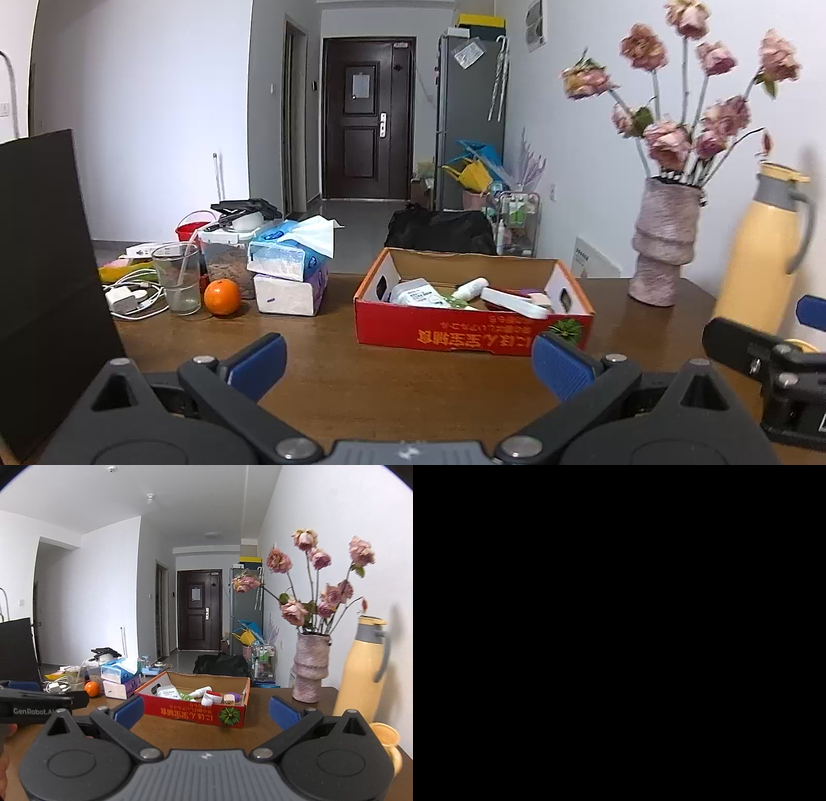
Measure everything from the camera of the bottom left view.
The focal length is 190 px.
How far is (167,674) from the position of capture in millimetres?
761

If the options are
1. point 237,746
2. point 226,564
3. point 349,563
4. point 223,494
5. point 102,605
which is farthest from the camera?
point 226,564

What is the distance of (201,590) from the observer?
15.800 ft

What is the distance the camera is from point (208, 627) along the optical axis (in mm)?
4998

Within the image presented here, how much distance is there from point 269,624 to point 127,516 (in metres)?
2.92

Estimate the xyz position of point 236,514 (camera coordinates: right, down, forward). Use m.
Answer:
(0.484, -2.297, 2.601)

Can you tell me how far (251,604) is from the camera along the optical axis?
311.3cm

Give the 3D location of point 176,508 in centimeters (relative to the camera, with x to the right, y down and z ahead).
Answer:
(-49.2, -226.8, 240.4)

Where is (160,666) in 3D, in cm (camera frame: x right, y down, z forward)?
(-83.0, 26.4, 331.0)

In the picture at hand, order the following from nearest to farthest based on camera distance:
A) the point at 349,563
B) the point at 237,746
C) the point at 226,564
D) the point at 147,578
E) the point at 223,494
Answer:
the point at 237,746, the point at 349,563, the point at 223,494, the point at 147,578, the point at 226,564

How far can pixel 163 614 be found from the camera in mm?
4213

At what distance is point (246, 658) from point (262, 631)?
77.8cm

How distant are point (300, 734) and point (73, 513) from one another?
356.1 centimetres

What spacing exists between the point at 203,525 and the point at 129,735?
3899mm

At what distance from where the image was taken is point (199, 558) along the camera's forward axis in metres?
4.61

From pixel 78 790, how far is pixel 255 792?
48mm

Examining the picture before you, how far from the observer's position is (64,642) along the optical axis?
10.156ft

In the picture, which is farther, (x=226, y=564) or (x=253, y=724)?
(x=226, y=564)

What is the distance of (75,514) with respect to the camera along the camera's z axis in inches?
74.40

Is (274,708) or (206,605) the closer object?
(274,708)

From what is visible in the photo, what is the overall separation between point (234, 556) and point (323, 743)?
201.86 inches

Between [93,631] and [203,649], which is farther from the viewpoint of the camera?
[203,649]

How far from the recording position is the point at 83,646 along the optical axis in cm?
304.9
